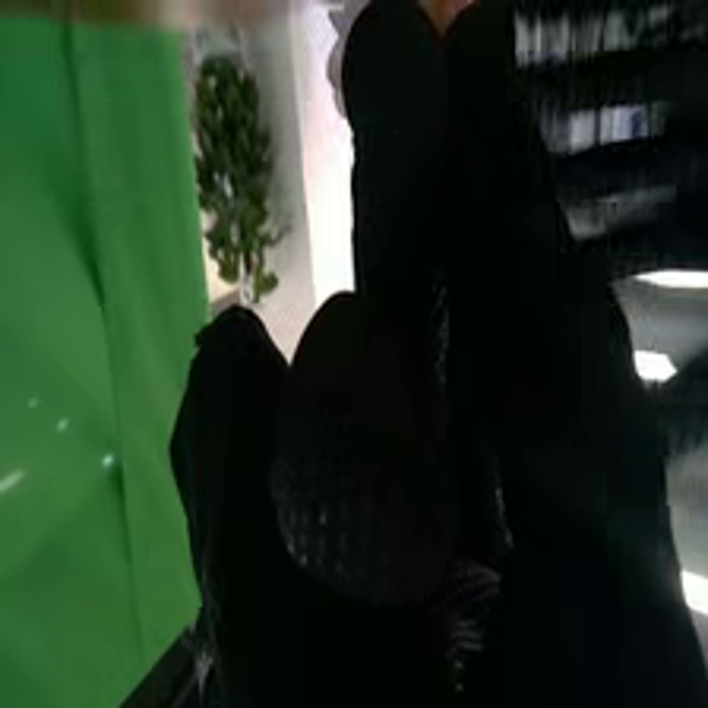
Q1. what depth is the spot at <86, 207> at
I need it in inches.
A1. 41.9 inches

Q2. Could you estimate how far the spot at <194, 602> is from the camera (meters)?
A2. 1.382 meters

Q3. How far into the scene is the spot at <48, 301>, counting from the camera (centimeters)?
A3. 99.9 centimeters

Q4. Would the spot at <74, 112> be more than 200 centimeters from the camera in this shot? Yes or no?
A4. no

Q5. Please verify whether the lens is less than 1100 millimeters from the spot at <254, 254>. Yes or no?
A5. no

